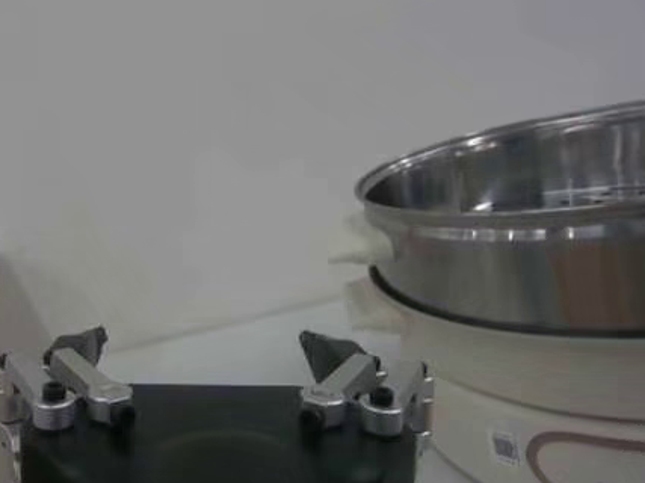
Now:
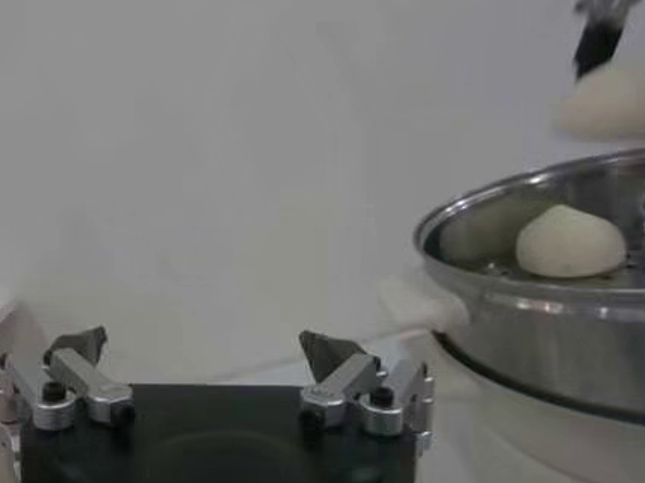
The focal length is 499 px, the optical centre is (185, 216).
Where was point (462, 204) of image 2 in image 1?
[406, 162]
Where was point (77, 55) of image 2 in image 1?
[58, 16]
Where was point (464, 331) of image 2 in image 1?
[391, 265]
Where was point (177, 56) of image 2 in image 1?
[154, 20]
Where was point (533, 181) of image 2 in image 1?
[471, 144]
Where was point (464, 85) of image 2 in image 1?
[426, 56]
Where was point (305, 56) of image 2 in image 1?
[277, 24]
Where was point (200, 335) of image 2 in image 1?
[170, 291]
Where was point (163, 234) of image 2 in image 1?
[138, 193]
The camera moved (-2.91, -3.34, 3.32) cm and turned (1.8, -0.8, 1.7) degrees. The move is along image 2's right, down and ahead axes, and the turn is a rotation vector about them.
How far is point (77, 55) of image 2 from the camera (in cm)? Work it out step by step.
Same point in image 1: (58, 16)
Lens distortion: small
Without the rotation = (58, 16) rotated by (-1.8, 0.8, -1.7) degrees = (61, 38)
Disparity in y = 38 - 55 = -17 px
Pixels from centre = 38 - 216 = -178 px
Depth = (focal length × move down - pixels from centre × move ahead) / disparity = (499 × (-3.34) - (-178) × 3.32) / (-17) = (-1666.66 - (-590.96)) / (-17) = -1075.7 / (-17) = 63.3 cm
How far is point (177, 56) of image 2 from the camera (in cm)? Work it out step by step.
Same point in image 1: (154, 20)
Lens distortion: small
Without the rotation = (154, 20) rotated by (-1.8, 0.8, -1.7) degrees = (156, 39)
Disparity in x = 156 - 177 = -21 px
Pixels from centre = 156 - 185 = -29 px
Depth = (focal length × move right - pixels from centre × move ahead) / disparity = (499 × (-2.91) - (-29) × 3.32) / (-21) = (-1452.09 - (-96.28)) / (-21) = -1355.81 / (-21) = 64.6 cm
